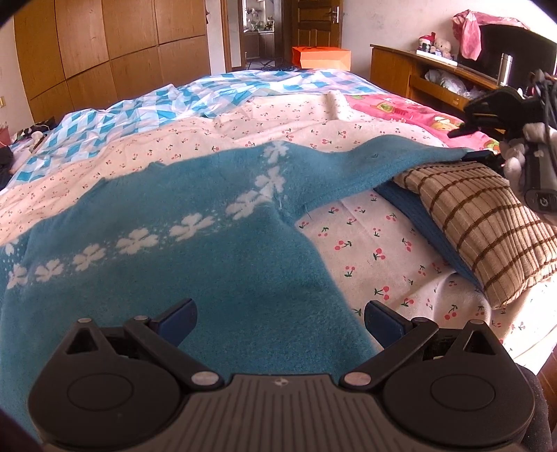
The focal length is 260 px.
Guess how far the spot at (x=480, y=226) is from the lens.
Maybe 19.3 centimetres.
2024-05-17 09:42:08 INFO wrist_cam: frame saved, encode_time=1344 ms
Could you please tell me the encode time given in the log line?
1344 ms
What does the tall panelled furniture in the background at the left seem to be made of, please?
It seems to be made of brown wood or a wood-look material.
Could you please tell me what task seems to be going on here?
A garment with long sleeves seems to be being spread out or folded on a bed-like surface.
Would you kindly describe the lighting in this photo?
The scene is brightly and fairly evenly lit, so the colours and patterns are easy to see.
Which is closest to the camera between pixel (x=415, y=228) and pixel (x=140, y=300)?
Pixel (x=140, y=300) is closest.
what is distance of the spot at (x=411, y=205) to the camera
Its depth is about 29.1 centimetres.
